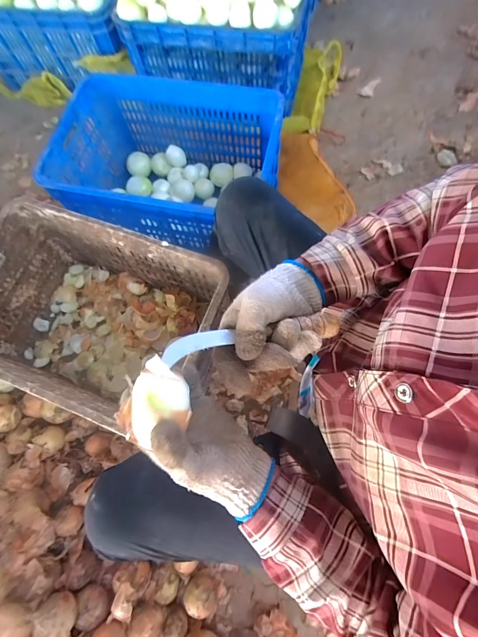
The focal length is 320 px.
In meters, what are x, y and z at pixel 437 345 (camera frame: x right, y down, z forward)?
(0.129, 0.018, 0.206)

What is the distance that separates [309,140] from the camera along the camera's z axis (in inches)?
37.84

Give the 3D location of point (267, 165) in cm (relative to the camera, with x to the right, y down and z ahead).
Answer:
(8.2, -43.8, 90.7)

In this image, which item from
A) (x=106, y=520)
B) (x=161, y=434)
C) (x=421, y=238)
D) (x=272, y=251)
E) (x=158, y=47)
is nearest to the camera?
(x=161, y=434)

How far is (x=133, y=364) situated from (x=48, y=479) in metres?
0.305

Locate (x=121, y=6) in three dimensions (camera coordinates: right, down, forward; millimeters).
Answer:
(-367, -973, 986)

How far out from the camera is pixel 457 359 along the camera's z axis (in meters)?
0.194

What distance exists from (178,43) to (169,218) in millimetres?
696

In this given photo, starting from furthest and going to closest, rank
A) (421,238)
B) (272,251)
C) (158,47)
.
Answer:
(158,47) > (272,251) > (421,238)

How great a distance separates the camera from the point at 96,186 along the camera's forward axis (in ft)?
3.156

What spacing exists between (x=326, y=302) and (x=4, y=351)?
856 mm

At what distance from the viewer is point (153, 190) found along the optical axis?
1.017 meters

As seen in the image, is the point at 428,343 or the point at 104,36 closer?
the point at 428,343

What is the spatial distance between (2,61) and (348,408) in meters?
1.695

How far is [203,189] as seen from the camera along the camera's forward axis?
3.314 ft

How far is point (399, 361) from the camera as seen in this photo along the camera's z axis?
0.704 ft

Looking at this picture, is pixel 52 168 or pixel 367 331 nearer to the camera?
pixel 367 331

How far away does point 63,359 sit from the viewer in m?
0.877

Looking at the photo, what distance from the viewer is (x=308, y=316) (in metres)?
0.317

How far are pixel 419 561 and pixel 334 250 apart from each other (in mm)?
260

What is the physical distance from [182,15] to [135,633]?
161.5 centimetres

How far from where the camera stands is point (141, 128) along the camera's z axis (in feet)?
3.295

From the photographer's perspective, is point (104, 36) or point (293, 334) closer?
point (293, 334)
